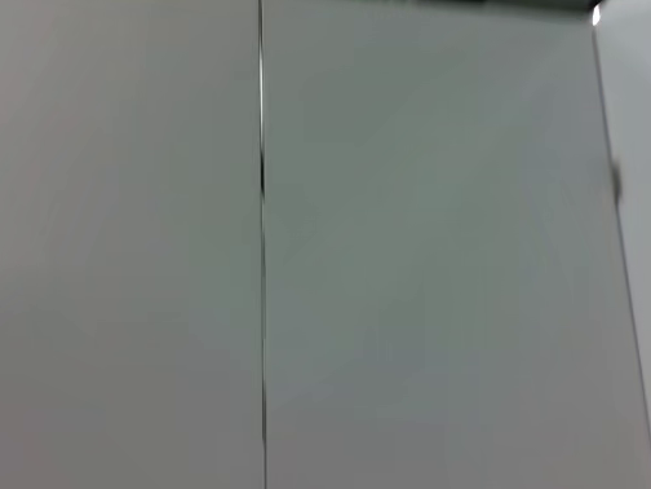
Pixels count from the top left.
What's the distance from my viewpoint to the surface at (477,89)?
Depth: 866mm.
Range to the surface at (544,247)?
Approximately 823mm.
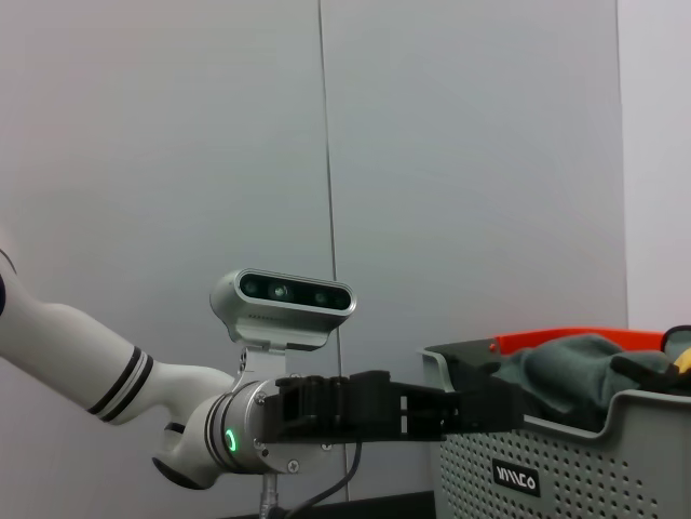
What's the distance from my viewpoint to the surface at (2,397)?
Depth: 670mm.
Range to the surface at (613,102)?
Approximately 858mm.
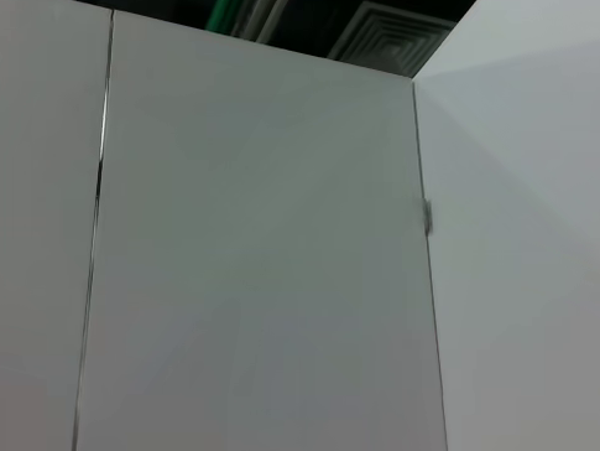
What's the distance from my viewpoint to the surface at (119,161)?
Depth: 778mm.
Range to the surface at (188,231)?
Approximately 780mm.
